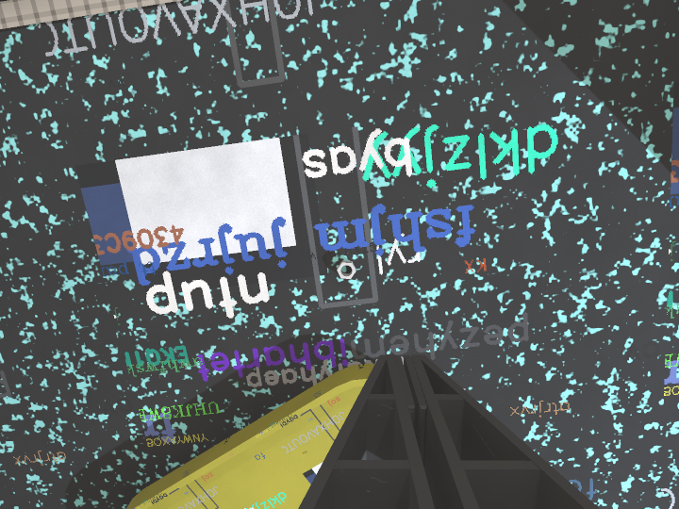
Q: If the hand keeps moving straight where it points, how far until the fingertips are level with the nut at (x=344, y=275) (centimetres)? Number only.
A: 14.1
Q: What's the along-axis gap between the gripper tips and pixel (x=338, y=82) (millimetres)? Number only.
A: 144
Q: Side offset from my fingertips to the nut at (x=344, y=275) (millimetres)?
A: left by 15
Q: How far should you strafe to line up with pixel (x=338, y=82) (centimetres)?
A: left by 1.9
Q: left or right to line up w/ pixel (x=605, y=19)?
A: right
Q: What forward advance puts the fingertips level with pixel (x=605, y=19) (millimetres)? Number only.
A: 141
